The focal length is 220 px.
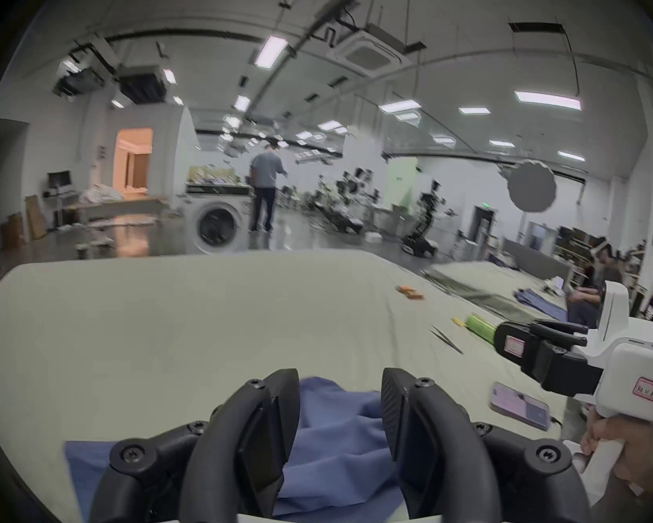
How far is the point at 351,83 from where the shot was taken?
6520 mm

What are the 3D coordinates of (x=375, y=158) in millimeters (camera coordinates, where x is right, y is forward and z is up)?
(1632, 7026, 3547)

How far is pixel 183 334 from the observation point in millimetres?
395

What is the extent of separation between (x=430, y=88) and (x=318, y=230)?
6.181m

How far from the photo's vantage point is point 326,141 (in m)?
8.505

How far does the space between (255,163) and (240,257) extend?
10.275 ft

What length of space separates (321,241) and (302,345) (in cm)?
370.3

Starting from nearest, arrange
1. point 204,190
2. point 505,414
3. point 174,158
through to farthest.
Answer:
1. point 505,414
2. point 204,190
3. point 174,158

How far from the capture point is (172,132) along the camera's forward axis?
461.4 centimetres

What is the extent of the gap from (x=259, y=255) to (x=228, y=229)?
120.4cm

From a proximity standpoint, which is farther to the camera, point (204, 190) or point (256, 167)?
point (256, 167)

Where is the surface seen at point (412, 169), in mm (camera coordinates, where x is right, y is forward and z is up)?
(2049, 4921, 2257)

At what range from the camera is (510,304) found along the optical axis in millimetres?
1122

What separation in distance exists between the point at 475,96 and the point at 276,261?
8.145 m

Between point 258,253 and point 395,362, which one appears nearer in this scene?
point 395,362

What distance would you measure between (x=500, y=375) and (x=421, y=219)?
4.274 meters

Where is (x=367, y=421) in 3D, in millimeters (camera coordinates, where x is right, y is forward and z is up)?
(60, 281, -243)

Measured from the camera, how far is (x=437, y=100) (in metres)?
5.980

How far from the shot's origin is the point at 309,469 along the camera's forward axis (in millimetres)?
197

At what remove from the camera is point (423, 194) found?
159.13 inches

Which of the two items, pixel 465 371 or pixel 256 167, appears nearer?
pixel 465 371

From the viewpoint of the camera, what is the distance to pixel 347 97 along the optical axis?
22.239 ft

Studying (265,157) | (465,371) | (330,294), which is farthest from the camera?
(265,157)
